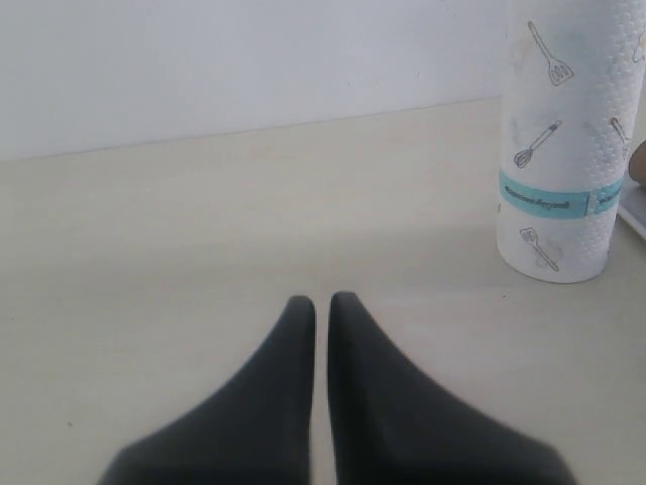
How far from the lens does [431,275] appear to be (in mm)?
393

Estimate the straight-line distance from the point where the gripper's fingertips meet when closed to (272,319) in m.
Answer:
0.262

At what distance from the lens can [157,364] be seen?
0.354m

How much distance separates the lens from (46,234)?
51.8 cm

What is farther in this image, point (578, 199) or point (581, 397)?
point (578, 199)

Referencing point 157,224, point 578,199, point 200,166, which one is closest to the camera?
point 578,199

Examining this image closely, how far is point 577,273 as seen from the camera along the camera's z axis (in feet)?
1.187

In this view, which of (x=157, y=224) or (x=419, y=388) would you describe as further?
(x=157, y=224)

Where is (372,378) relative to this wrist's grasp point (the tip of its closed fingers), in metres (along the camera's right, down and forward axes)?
(0.006, -0.007, -0.042)

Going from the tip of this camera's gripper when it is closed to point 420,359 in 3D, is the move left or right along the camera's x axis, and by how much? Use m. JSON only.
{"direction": "right", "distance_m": 0.064}

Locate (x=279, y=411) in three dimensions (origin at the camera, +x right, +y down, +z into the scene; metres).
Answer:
(-0.006, 0.026, 0.067)

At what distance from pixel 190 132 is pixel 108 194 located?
149 mm

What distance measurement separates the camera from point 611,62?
0.281 meters

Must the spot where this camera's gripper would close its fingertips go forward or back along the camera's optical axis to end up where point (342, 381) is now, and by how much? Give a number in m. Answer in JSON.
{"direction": "back", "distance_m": 0.029}

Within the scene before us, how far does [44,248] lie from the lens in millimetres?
497

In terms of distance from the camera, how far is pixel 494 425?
0.065m

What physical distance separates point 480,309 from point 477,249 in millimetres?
70

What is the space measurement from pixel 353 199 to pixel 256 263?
0.410 feet

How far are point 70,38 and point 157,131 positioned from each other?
145 millimetres

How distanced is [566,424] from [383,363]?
0.250 meters

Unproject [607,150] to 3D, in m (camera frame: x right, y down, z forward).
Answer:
(0.177, -0.043, 0.311)

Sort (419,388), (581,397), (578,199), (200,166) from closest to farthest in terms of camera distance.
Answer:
(419,388) < (581,397) < (578,199) < (200,166)

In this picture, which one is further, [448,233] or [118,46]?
[118,46]

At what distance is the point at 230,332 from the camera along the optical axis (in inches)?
14.53

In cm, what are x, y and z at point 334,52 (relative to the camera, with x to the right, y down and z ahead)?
(1.7, -20.9, 62.0)

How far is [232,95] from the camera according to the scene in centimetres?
64.7

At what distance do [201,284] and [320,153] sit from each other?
24.3 cm
